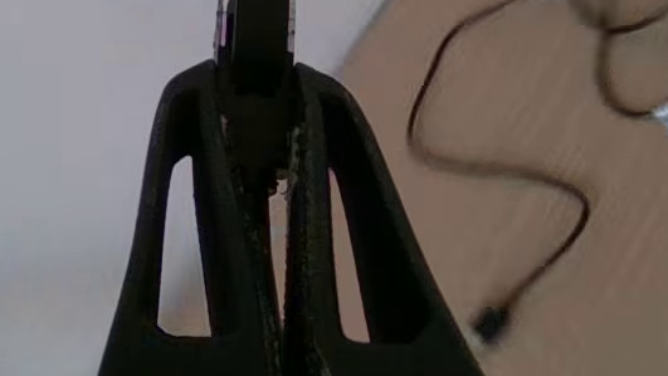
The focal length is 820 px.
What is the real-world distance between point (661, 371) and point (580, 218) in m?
0.083

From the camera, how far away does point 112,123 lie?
462mm

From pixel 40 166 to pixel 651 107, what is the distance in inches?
12.76

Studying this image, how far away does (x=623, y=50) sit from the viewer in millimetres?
480

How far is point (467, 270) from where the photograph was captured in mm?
448

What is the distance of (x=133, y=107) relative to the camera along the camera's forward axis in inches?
18.47

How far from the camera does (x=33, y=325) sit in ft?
1.497

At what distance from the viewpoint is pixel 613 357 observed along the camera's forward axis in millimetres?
393

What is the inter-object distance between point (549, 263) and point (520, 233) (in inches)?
0.94

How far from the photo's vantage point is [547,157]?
46.5cm

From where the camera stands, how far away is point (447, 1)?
22.35 inches

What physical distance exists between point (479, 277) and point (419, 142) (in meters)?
0.103

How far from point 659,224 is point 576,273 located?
0.143 ft

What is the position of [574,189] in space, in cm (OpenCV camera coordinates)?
(12.0, -0.1, 44.7)

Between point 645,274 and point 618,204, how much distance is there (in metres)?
0.040

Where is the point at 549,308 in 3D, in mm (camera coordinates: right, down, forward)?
(99, 56, 418)

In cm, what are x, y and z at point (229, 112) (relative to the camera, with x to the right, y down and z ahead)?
(-1.5, -1.1, 11.7)

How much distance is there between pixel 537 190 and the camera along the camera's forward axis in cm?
45.6
